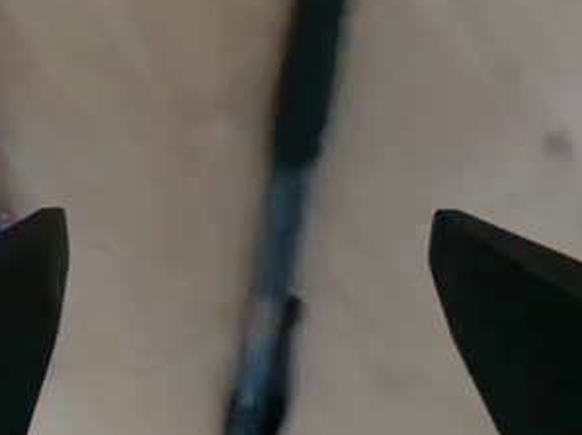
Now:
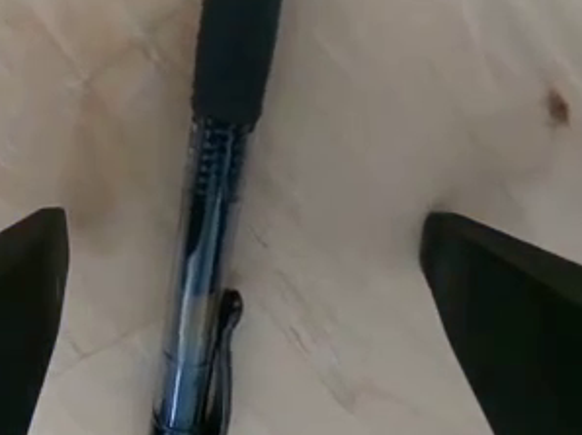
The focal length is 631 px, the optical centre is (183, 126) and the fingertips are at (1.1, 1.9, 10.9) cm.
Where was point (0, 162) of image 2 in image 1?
[109, 197]
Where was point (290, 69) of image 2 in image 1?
[344, 119]
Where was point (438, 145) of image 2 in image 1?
[462, 173]
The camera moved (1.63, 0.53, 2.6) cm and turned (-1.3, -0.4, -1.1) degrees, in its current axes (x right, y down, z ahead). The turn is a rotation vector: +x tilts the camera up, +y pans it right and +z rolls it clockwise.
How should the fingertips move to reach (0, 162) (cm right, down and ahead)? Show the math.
In image 1: (109, 197)
Lens distortion: small
Without the rotation = (109, 197) rotated by (1.3, 0.4, 1.1) degrees = (112, 181)
Disparity in x = 112 - 0 = 112 px
Pixels from centre = 112 - 183 = -71 px
Depth = (focal length * move right - pixels from centre * move ahead) / disparity = (631 * 1.63 - (-71) * 2.6) / 112 = (1028.53 - (-184.6)) / 112 = 1213.13 / 112 = 10.8 cm
Right of the camera = (x - centre x) * depth / focal length = (0 - 183) * 10.8 / 631 = -3.1 cm
Down from the camera = (y - centre y) * depth / focal length = (162 - 126) * 10.8 / 631 = 0.6 cm
Offset = (right, down, depth) - fingertips = (-3.1, 0.6, 10.8) - (1.1, 1.9, 10.9) = (-4.2, -1.3, -0.1) cm
Between the fingers? maybe
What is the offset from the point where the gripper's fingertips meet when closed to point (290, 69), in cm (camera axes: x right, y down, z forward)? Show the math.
In image 1: (344, 119)
Lens distortion: small
Without the rotation = (344, 119) rotated by (1.3, 0.4, 1.1) degrees = (349, 108)
Disparity in x = 349 - 290 = 59 px
Pixels from centre = 349 - 183 = 166 px
Depth = (focal length * move right - pixels from centre * move ahead) / disparity = (631 * 1.63 - 166 * 2.6) / 59 = (1028.53 - 431.6) / 59 = 596.93 / 59 = 10.1 cm
Right of the camera = (x - centre x) * depth / focal length = (290 - 183) * 10.1 / 631 = 1.7 cm
Down from the camera = (y - centre y) * depth / focal length = (69 - 126) * 10.1 / 631 = -0.9 cm
Offset = (right, down, depth) - fingertips = (1.7, -0.9, 10.1) - (1.1, 1.9, 10.9) = (0.6, -2.8, -0.8) cm
Between the fingers? no
